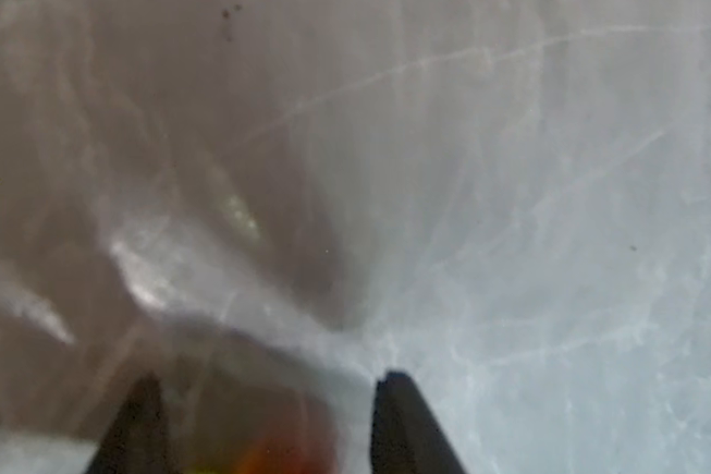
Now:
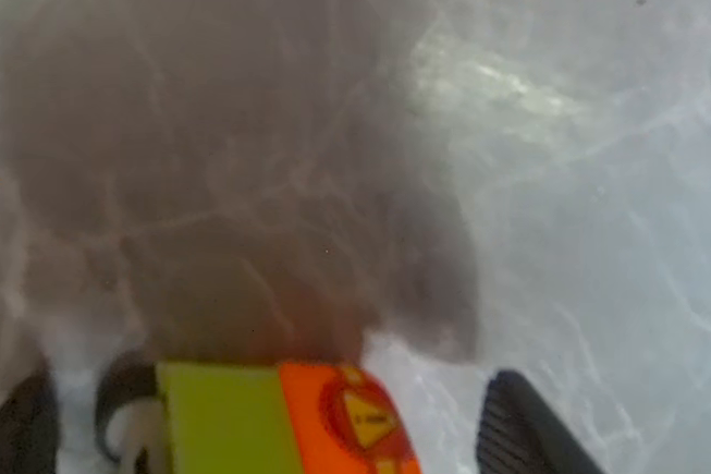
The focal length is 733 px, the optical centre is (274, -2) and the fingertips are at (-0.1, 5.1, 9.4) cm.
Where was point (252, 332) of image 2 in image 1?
[274, 451]
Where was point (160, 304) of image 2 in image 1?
[217, 414]
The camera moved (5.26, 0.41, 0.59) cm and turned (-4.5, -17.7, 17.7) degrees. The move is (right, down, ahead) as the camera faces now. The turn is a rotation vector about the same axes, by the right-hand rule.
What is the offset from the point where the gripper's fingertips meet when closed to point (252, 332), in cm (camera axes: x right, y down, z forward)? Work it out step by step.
Match in image 1: (274, 451)
Lens distortion: small
Without the rotation = (274, 451) rotated by (4.5, 17.7, -17.7) degrees = (637, 350)
Parallax in x = 637 - 252 = 385 px
Pixels from centre = 637 - 274 = 363 px
Depth = (focal length * move right - pixels from centre * move ahead) / parallax = (733 * 5.26 - 363 * 0.59) / 385 = (3855.58 - 214.17) / 385 = 3641.41 / 385 = 9.5 cm
Right of the camera ≈ -0.3 cm
Down from the camera ≈ 4.0 cm
Offset = (right, down, depth) - fingertips = (-0.3, 4.0, 9.5) - (-0.1, 5.1, 9.4) = (-0.2, -1.1, 0.1) cm
Between the fingers? maybe
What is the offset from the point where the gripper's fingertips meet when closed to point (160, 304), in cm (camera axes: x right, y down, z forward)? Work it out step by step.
Match in image 1: (217, 414)
Lens distortion: small
Without the rotation = (217, 414) rotated by (4.5, 17.7, -17.7) degrees = (565, 322)
Parallax in x = 565 - 160 = 405 px
Pixels from centre = 565 - 274 = 291 px
Depth = (focal length * move right - pixels from centre * move ahead) / parallax = (733 * 5.26 - 291 * 0.59) / 405 = (3855.58 - 171.69) / 405 = 3683.89 / 405 = 9.1 cm
Right of the camera ≈ -1.4 cm
Down from the camera ≈ 3.6 cm
Offset = (right, down, depth) - fingertips = (-1.4, 3.6, 9.1) - (-0.1, 5.1, 9.4) = (-1.3, -1.5, -0.3) cm
Between the fingers? maybe
